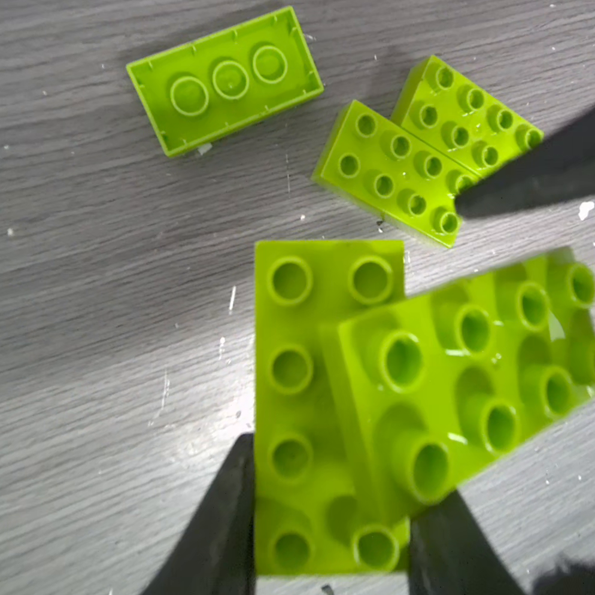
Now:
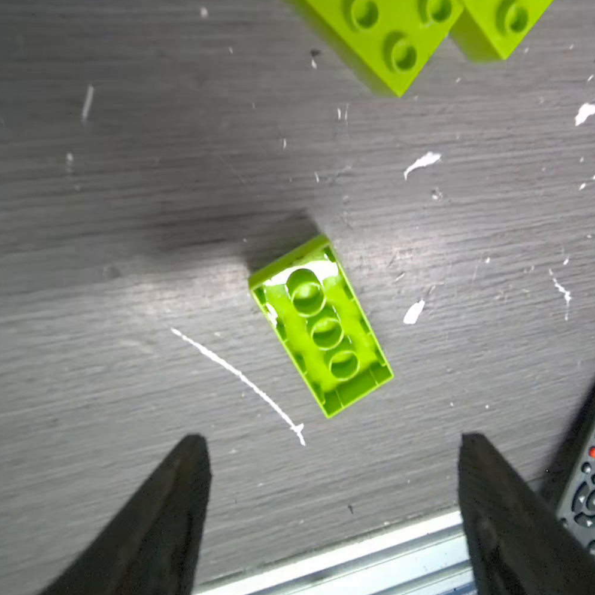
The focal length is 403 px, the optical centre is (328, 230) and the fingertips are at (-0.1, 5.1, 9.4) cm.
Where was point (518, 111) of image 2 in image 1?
[534, 222]
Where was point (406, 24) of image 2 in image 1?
[444, 201]
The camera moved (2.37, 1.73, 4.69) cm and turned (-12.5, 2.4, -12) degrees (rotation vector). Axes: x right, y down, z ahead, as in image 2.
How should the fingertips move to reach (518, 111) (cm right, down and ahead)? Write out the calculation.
In image 1: (534, 222)
Lens distortion: small, but non-square pixels can throw off triangulation
Estimated depth ≈ 15.9 cm
Right of the camera ≈ 7.5 cm
Down from the camera ≈ -4.4 cm
Offset = (right, down, depth) - fingertips = (7.5, -4.4, 15.9) - (-0.1, 5.1, 9.4) = (7.6, -9.5, 6.5) cm
Would closing now pinch that exact spot? no
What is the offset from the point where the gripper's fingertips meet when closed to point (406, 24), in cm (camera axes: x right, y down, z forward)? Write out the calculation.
In image 1: (444, 201)
Lens distortion: small, but non-square pixels can throw off triangulation
Estimated depth ≈ 11.7 cm
Right of the camera ≈ 2.2 cm
Down from the camera ≈ -5.6 cm
Offset = (right, down, depth) - fingertips = (2.2, -5.6, 11.7) - (-0.1, 5.1, 9.4) = (2.3, -10.7, 2.3) cm
Would closing now pinch that exact spot? no
